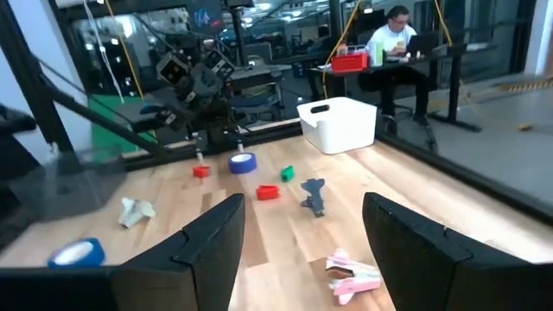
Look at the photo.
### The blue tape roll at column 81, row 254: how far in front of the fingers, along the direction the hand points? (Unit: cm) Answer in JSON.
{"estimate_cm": 20}

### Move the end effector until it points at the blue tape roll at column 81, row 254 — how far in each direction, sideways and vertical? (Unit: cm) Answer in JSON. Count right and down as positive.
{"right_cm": -28, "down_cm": 20}

